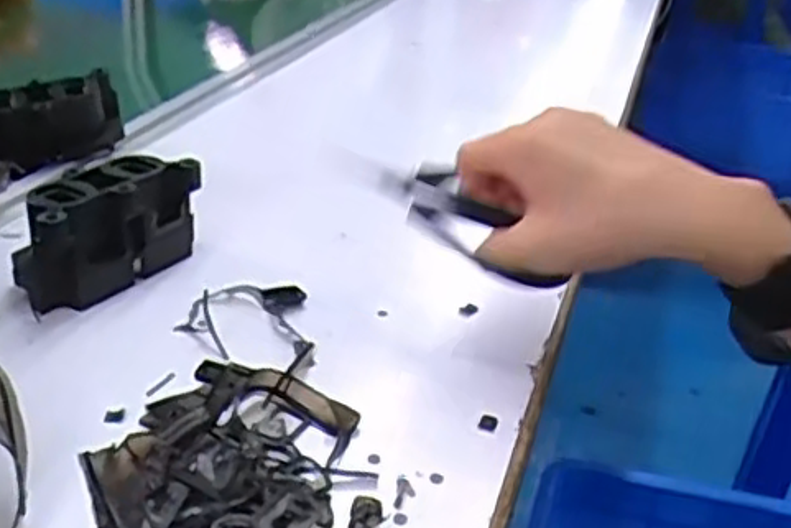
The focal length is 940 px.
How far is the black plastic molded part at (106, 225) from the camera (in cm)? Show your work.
Endpoints: (12, 272), (201, 181)
True span ≈ 10.2 cm
Apparent span = √((201 − 12)² + (272 − 181)²) = 210 px
Distance = focal length × true span / apparent span = 940 × 10.2 / 210 = 45.7 cm
